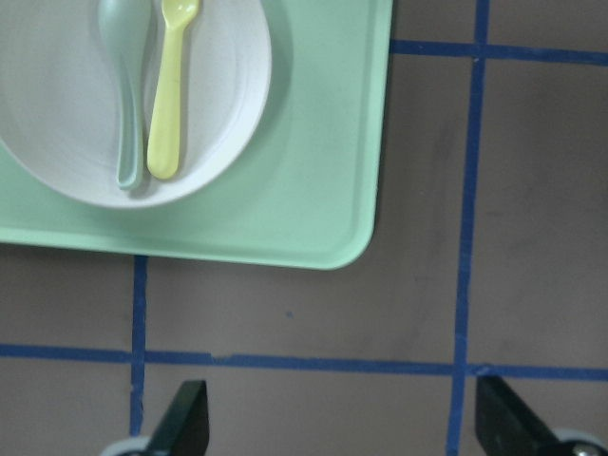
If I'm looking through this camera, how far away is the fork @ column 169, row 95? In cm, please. 30.8 cm.
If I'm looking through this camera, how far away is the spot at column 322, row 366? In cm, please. 33.7 cm.
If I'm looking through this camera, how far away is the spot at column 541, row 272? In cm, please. 33.6 cm.
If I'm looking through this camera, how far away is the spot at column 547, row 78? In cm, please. 32.5 cm.
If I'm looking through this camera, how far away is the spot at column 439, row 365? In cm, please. 33.9 cm.
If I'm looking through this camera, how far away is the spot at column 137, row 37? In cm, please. 30.2 cm.
